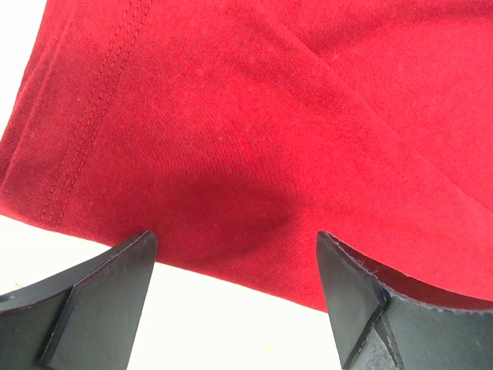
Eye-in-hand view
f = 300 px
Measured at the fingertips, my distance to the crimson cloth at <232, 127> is 5.4 cm.
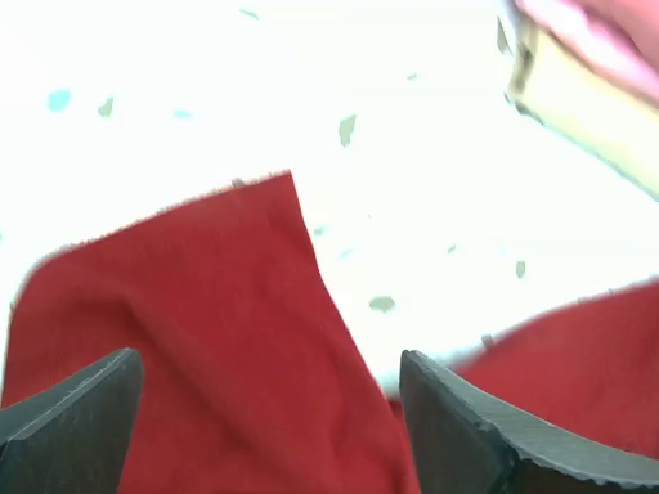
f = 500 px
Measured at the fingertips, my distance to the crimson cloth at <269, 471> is 13.7 cm.
